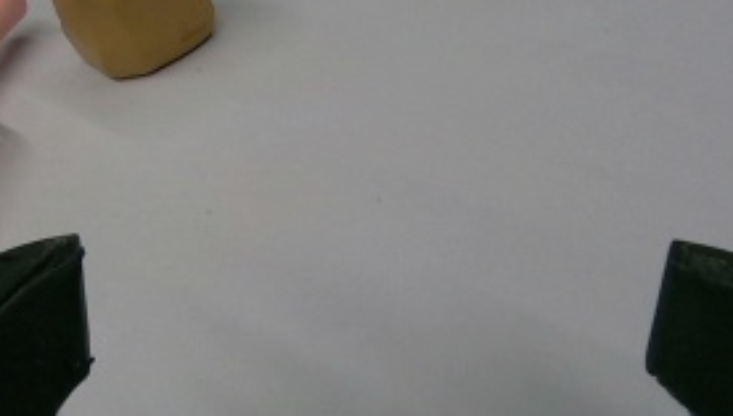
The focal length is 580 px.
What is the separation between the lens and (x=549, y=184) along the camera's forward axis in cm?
22.7

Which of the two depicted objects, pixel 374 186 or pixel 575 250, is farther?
pixel 374 186

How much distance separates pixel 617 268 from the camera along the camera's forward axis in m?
0.198

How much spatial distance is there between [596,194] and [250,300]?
0.132m

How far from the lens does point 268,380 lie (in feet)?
0.588

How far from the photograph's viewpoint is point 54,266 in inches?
2.99

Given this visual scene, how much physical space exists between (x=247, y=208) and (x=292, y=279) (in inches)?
1.69

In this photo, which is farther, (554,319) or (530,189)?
(530,189)

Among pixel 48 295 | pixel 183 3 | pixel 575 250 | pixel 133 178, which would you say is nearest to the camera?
pixel 48 295

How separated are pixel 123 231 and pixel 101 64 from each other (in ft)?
0.395

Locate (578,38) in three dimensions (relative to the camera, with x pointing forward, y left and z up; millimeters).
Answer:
(291, -102, 82)

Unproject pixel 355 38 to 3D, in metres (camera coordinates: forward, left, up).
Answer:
(0.311, 0.006, 0.091)

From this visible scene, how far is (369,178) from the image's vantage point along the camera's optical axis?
23.7 cm

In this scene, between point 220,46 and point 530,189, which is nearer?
point 530,189

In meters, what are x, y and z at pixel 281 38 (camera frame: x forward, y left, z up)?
(0.319, 0.048, 0.095)

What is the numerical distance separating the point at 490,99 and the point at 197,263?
148 mm

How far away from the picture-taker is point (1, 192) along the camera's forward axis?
0.822ft

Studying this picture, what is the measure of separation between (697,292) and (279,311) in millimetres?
142

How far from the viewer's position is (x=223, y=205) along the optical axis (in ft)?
0.766

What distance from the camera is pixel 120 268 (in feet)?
0.705

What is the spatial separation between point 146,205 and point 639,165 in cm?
19.7

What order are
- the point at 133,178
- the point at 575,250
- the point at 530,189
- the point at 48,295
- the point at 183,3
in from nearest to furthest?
the point at 48,295, the point at 575,250, the point at 530,189, the point at 133,178, the point at 183,3

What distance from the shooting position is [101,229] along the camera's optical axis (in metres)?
0.229
